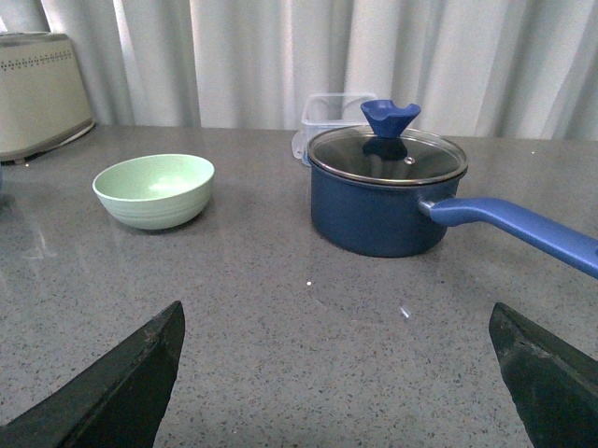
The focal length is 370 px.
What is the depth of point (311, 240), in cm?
41.7
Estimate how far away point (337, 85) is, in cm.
75.0
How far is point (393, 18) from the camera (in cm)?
65.6
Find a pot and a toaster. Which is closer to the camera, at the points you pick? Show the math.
Pot: at (385, 201), depth ≈ 35.0 cm
Toaster: at (44, 105), depth ≈ 65.1 cm
Depths: 35.0 < 65.1
Closer: pot
